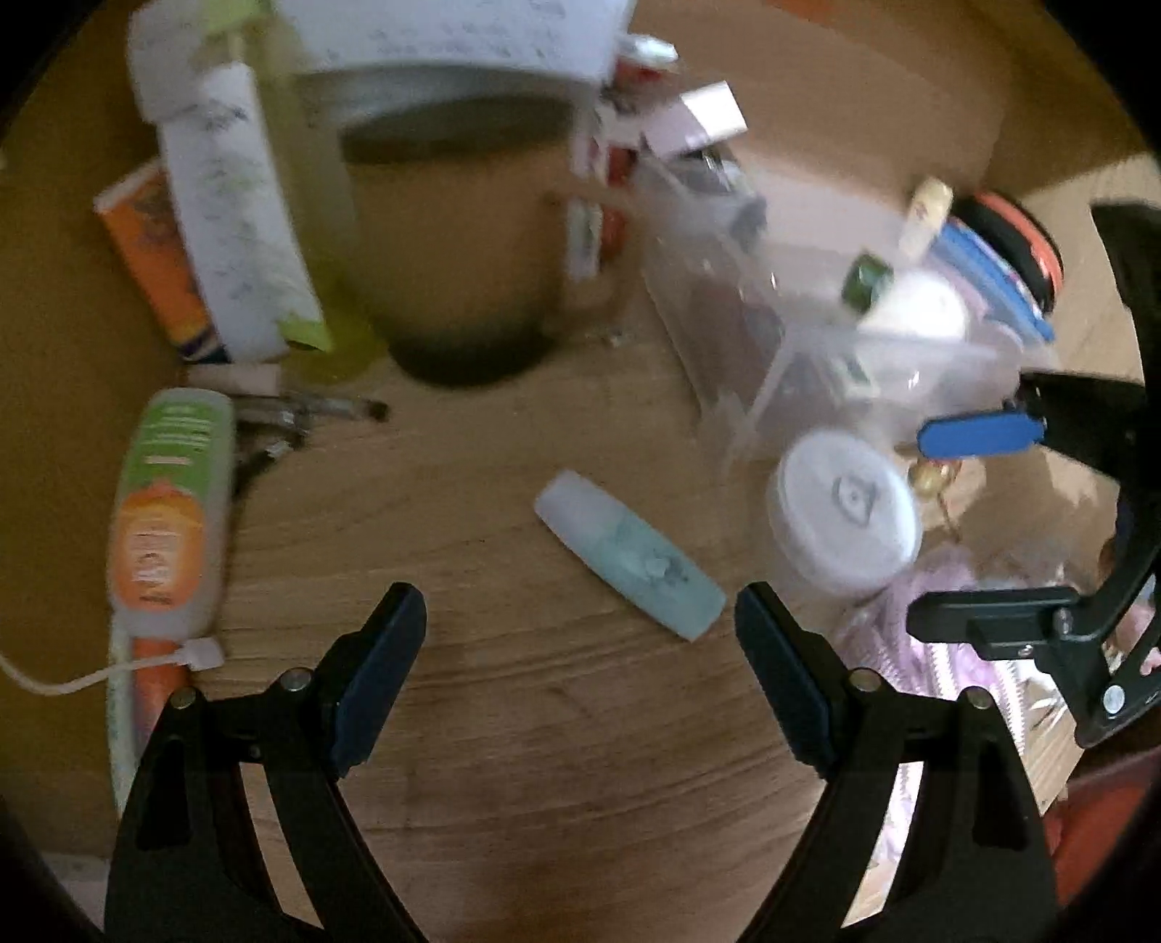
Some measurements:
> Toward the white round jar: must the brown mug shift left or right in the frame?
Right.
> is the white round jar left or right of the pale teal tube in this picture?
Right.
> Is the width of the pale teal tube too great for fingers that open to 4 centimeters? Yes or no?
No.
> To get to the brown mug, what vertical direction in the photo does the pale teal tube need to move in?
Up.
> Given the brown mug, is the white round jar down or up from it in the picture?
Down.
